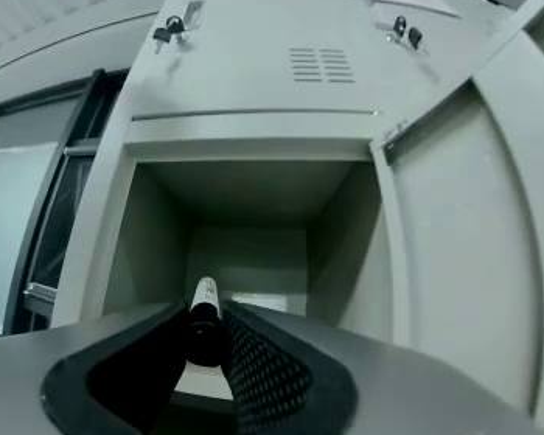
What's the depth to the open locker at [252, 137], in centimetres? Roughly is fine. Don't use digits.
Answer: twenty centimetres
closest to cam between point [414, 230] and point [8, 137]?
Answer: point [414, 230]
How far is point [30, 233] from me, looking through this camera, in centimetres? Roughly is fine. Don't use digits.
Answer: seventy-five centimetres
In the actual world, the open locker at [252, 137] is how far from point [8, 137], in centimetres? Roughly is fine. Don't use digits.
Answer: two hundred twenty-six centimetres
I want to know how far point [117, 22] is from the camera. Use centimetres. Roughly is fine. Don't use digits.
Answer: ninety-four centimetres
